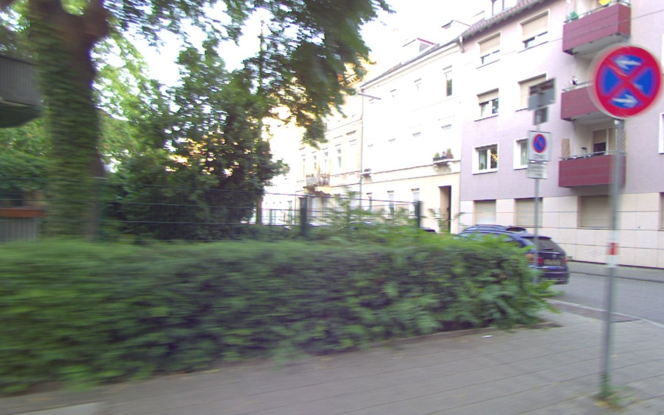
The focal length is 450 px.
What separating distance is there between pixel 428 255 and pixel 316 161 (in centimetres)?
3654

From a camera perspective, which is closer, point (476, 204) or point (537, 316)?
point (537, 316)

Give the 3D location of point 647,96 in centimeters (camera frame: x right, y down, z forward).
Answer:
(261, -88, 363)

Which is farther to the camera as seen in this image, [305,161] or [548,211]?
[305,161]

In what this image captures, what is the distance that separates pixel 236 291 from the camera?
4.30 meters

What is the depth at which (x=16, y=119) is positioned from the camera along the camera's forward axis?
31.7 feet

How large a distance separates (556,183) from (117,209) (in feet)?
62.2

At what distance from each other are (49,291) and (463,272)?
4.58 metres

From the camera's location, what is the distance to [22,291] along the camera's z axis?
3.45 metres

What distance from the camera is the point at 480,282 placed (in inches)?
242

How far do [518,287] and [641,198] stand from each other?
44.3ft

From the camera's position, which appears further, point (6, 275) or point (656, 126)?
point (656, 126)

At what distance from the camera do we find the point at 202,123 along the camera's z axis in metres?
15.6

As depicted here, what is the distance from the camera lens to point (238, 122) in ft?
52.9

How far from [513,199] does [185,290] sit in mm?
20589

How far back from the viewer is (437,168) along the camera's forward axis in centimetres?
2684

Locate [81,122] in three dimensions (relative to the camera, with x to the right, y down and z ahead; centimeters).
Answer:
(-331, -108, 617)

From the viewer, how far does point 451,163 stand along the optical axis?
25.8 metres

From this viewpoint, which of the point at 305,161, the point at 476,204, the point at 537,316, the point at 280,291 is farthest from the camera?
the point at 305,161

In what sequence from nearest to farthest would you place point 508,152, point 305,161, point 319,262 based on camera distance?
1. point 319,262
2. point 508,152
3. point 305,161

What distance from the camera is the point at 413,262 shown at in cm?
542

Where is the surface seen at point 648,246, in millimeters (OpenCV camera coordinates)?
(11828, 1388, 16141)

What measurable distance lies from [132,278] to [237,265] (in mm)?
924
